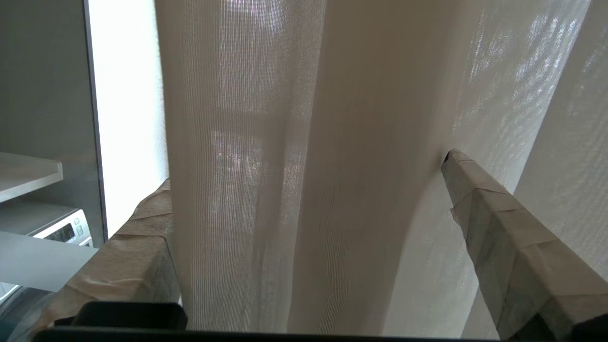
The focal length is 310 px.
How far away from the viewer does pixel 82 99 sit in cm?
120.8

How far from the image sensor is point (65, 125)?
1.231m

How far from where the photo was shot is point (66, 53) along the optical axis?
1162mm

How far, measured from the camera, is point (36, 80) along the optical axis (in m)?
1.189

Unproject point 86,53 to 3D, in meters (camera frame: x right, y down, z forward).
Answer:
(-0.839, -0.470, 1.166)

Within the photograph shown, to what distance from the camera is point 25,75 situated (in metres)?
1.183

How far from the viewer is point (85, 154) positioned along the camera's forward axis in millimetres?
1264

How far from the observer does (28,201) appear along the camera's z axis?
1.271m

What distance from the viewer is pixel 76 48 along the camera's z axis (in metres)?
1.157

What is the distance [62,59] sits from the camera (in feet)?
3.832

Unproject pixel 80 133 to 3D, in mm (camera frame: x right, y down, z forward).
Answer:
(-914, -175, 1240)

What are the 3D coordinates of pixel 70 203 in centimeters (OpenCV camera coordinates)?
(-98.9, 11.3, 128.5)
